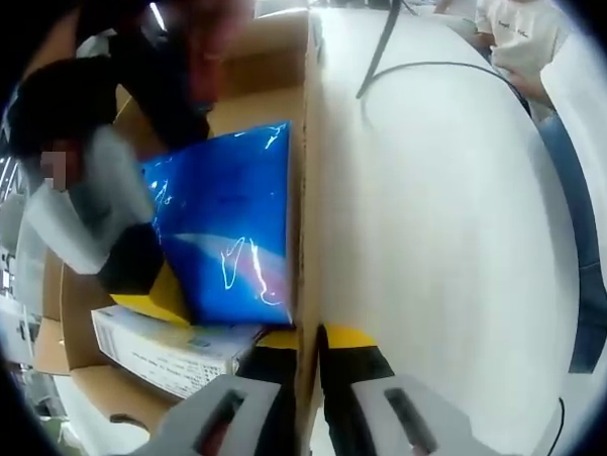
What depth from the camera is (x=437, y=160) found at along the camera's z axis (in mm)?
141

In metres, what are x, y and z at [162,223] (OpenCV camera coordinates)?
(-0.073, -0.002, 0.094)

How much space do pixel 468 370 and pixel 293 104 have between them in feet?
0.880

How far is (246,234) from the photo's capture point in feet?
0.276

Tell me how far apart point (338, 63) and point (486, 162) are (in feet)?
0.662

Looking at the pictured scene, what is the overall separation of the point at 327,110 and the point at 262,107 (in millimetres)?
68

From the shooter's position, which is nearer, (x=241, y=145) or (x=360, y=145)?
(x=241, y=145)

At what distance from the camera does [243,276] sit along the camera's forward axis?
3.15 inches

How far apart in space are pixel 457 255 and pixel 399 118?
4.96 inches

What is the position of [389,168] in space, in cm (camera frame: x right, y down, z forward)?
(6.3, -4.5, 14.6)

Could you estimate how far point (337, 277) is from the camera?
12.8cm

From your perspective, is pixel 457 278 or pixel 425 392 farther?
pixel 457 278

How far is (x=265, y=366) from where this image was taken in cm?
6.7

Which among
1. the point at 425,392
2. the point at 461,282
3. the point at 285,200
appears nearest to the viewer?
the point at 425,392

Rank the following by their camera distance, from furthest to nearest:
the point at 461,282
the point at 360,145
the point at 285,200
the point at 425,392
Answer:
the point at 360,145 → the point at 461,282 → the point at 285,200 → the point at 425,392

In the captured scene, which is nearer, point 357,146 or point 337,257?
point 337,257

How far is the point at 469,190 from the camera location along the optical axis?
129 millimetres

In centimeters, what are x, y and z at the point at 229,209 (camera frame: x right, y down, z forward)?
(-3.2, -0.8, 8.8)

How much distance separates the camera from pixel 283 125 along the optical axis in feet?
0.320

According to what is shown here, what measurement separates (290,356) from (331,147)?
14.7 cm

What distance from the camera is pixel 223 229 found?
86 millimetres

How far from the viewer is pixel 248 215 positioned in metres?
0.086

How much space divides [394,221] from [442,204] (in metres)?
0.042
